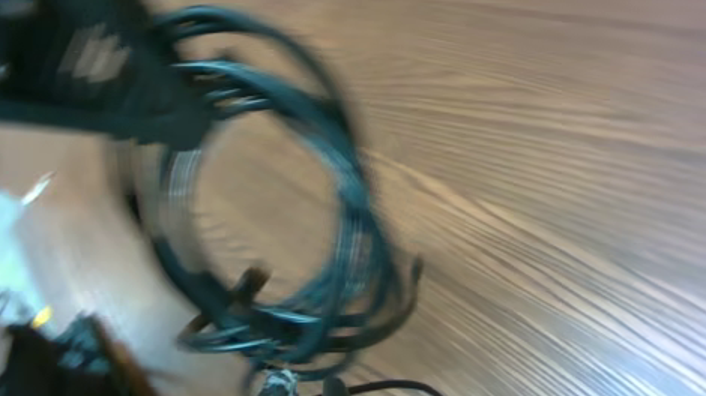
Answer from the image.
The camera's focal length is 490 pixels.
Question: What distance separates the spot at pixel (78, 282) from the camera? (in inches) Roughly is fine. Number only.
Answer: 26

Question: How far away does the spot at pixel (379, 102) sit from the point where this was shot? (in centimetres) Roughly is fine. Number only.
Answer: 56

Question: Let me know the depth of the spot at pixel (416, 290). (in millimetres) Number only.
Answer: 423

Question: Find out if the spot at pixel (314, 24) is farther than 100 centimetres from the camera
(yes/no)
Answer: No

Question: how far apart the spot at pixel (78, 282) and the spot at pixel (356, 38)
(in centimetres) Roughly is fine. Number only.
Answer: 52

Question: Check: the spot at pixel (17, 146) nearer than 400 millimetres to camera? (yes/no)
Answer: No

